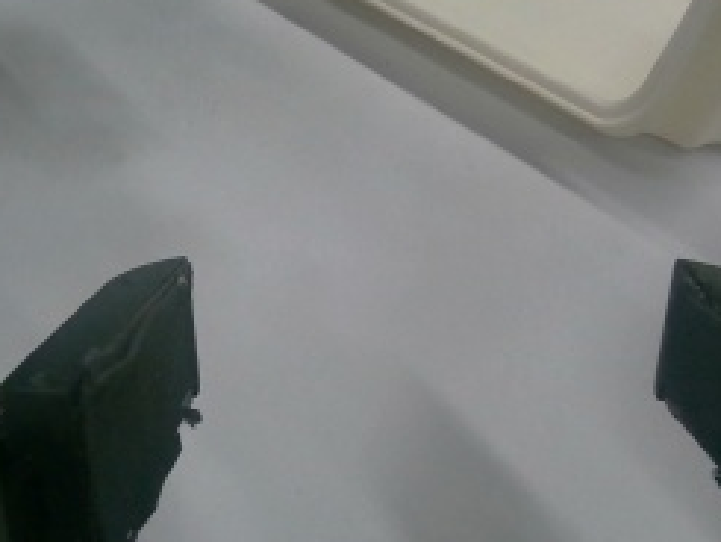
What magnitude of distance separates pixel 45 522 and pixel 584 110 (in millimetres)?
164

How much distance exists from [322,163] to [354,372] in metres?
0.074

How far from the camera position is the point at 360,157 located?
205mm

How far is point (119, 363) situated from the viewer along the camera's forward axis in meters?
0.071

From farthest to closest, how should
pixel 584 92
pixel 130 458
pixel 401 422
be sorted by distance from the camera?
pixel 584 92, pixel 401 422, pixel 130 458

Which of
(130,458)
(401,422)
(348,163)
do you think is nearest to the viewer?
(130,458)

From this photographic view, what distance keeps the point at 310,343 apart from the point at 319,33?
0.133 meters

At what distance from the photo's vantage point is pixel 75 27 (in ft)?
0.824

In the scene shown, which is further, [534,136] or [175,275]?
[534,136]

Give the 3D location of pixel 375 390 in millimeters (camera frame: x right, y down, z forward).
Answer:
(4, 29, 159)

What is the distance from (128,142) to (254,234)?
6.1 cm

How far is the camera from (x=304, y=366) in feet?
0.536

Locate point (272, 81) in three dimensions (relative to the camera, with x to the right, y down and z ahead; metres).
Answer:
(-0.031, -0.068, 0.228)

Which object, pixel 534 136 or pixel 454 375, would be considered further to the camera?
pixel 534 136

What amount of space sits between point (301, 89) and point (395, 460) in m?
0.135

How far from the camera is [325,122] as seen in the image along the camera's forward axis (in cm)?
21.4

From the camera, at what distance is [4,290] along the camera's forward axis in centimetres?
18.1

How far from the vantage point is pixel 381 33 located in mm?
241

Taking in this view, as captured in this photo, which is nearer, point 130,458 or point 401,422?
point 130,458

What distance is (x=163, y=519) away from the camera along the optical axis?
143 millimetres

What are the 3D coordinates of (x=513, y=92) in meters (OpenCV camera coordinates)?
(0.053, -0.062, 0.219)

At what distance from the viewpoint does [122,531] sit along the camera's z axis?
71mm

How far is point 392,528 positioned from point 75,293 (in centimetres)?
10.7
